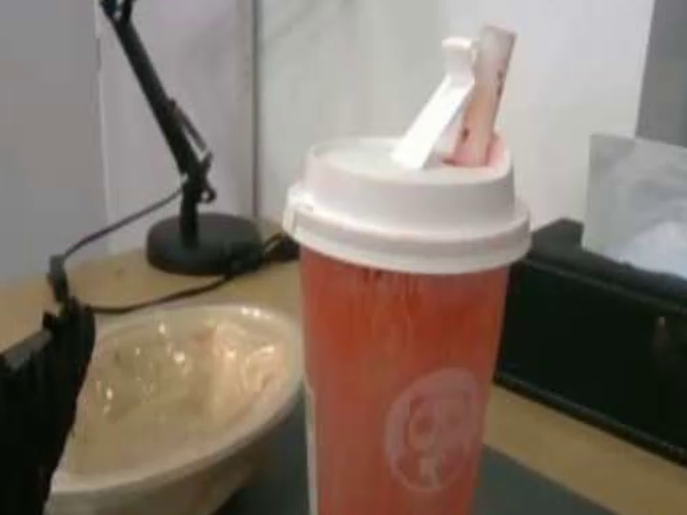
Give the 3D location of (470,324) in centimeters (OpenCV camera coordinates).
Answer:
(4.3, 1.7, 22.3)

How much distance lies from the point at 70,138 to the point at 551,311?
923 mm

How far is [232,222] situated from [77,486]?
21.94 inches

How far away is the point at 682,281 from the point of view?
20.05 inches

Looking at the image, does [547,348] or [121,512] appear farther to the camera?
[547,348]

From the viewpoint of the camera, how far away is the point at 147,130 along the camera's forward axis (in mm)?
1114

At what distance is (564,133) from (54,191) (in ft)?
2.868

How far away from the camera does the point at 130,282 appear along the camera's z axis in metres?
0.740

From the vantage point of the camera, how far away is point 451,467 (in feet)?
0.784

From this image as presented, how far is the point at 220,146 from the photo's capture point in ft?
3.288

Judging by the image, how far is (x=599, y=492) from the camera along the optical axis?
46.8 centimetres

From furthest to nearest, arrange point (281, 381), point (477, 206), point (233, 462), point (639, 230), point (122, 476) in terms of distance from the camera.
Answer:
point (639, 230), point (281, 381), point (233, 462), point (122, 476), point (477, 206)

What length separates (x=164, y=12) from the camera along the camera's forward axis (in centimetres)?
104.6

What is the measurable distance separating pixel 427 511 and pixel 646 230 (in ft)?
1.232

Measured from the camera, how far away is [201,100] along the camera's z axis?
3.330 feet

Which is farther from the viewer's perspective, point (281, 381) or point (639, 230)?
point (639, 230)

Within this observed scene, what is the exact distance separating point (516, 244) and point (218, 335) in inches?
11.60

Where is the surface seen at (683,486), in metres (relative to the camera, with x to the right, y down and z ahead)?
(0.250, 0.127, 0.478)

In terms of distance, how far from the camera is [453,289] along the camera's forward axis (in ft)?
0.708

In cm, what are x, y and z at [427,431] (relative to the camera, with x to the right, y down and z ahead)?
(2.9, 4.6, 22.7)

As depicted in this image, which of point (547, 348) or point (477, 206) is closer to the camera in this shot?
point (477, 206)

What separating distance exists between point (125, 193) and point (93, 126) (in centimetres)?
11.0

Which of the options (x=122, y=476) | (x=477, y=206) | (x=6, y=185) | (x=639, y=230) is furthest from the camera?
(x=6, y=185)
